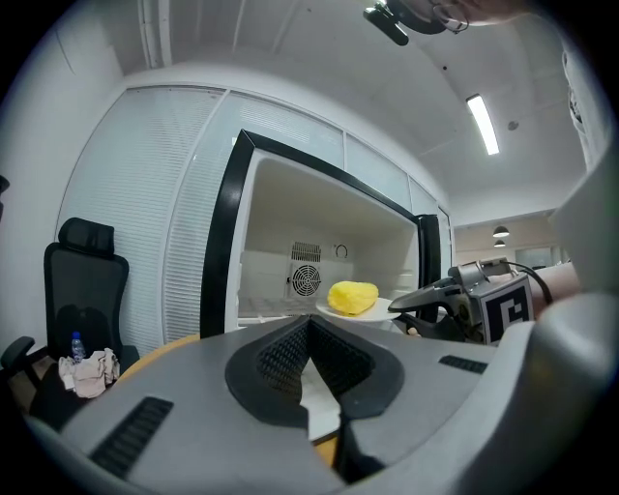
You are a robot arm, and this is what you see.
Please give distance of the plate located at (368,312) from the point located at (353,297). 1.4 inches
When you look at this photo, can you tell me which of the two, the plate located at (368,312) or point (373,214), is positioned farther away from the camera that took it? point (373,214)
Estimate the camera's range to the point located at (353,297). 7.9 inches
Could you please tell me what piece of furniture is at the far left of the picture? A black office chair
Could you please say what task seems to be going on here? A plate with a yellow item on it seems to be being put into or taken out of an open, box-like appliance.
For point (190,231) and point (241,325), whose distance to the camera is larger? point (190,231)
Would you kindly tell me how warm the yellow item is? I'm sorry, but I can't tell its temperature from a photo.
